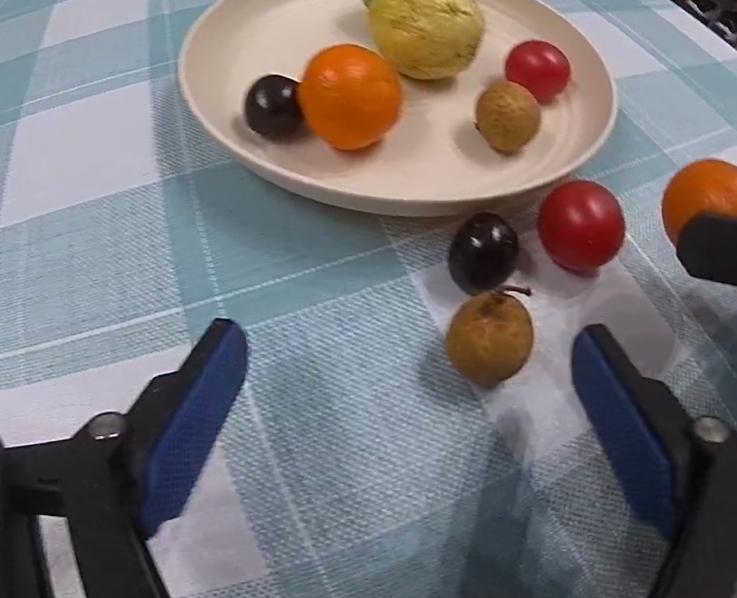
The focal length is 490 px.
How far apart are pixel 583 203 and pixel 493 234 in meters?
0.033

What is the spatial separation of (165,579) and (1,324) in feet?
0.342

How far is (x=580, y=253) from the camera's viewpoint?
15.0 cm

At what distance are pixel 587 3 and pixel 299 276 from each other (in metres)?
0.307

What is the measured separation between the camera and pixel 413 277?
6.45 inches

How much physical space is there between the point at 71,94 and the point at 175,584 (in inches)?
9.04

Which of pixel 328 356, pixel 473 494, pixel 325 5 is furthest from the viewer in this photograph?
pixel 325 5

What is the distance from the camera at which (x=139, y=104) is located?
204mm

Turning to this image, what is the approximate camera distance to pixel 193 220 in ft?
0.563

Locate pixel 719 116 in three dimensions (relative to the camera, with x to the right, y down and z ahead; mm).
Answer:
(214, -100, 226)

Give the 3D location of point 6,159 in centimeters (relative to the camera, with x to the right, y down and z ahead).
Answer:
(-17.6, -5.5, 18.2)

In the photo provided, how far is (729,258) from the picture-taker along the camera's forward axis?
0.338 ft

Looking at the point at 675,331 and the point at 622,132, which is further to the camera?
the point at 622,132

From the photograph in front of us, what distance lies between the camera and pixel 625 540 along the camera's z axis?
11.9 centimetres

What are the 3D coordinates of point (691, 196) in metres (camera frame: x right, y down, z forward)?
(0.092, -0.025, 0.116)

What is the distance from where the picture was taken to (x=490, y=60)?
227 millimetres

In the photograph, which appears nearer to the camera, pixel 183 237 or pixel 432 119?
pixel 183 237

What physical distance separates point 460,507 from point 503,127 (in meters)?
0.136

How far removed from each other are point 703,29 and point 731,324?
306mm

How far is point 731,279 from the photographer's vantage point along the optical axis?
105mm

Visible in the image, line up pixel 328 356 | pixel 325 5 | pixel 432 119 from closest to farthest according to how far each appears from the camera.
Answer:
pixel 328 356, pixel 432 119, pixel 325 5

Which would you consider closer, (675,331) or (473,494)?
(473,494)

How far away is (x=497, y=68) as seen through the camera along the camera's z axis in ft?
0.733
